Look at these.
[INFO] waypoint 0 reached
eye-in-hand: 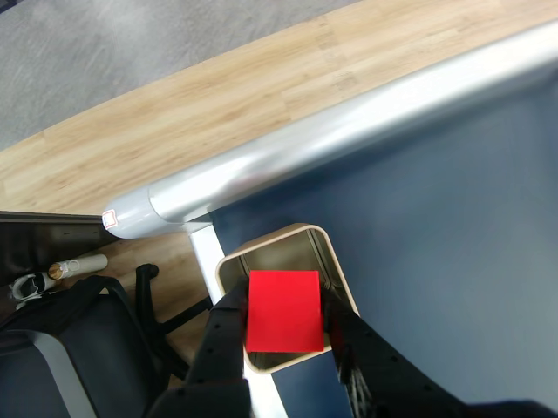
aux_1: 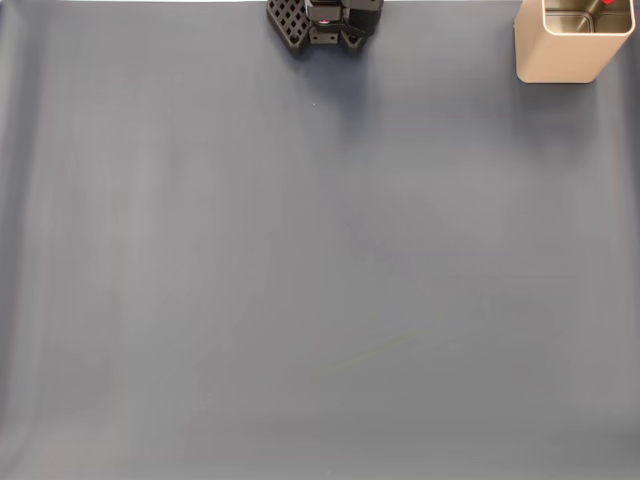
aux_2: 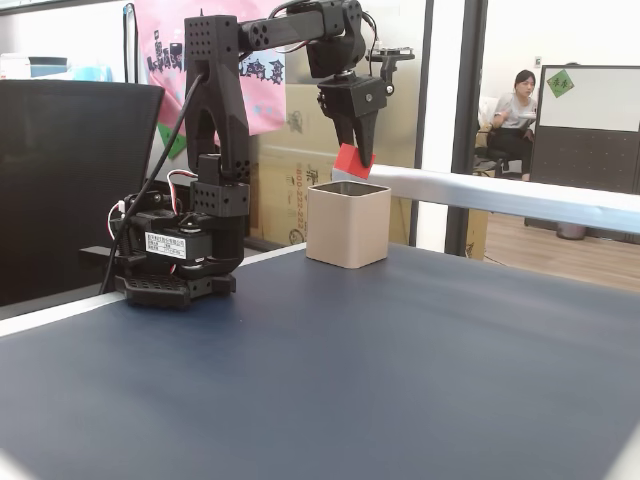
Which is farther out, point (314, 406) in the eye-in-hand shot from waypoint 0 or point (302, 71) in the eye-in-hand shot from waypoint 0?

point (302, 71) in the eye-in-hand shot from waypoint 0

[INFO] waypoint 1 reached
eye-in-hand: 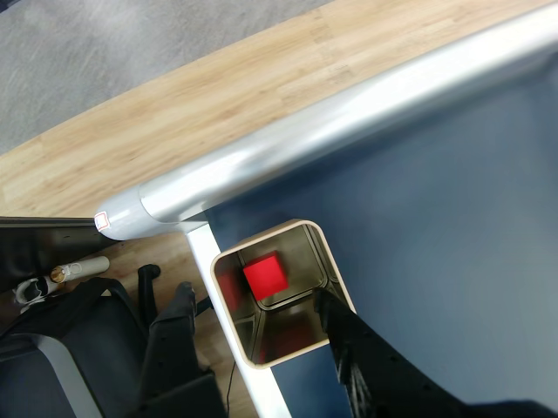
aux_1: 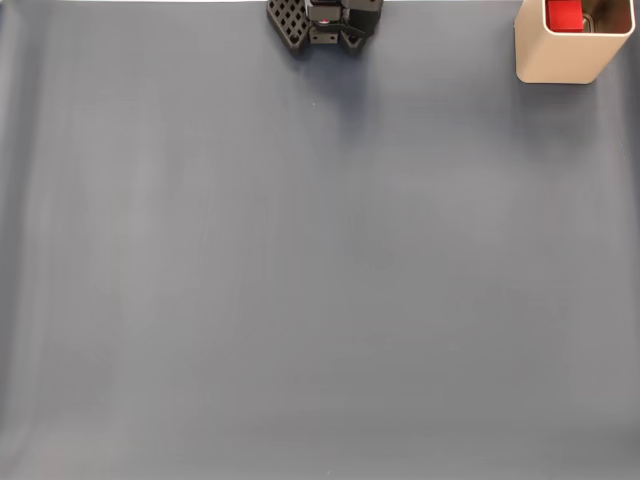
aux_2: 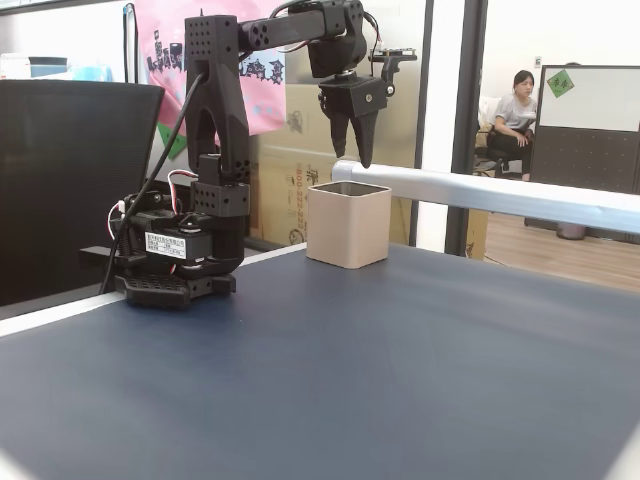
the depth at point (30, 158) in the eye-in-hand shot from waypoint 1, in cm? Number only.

93.2

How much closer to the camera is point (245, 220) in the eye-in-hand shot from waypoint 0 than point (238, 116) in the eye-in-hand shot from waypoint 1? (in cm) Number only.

64.9

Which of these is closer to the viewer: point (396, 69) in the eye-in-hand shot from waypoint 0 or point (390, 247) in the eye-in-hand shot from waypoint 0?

point (390, 247) in the eye-in-hand shot from waypoint 0

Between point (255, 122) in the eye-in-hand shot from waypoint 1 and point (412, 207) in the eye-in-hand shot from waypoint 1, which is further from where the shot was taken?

point (255, 122) in the eye-in-hand shot from waypoint 1

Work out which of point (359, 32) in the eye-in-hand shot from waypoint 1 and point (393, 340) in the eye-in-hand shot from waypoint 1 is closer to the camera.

point (393, 340) in the eye-in-hand shot from waypoint 1

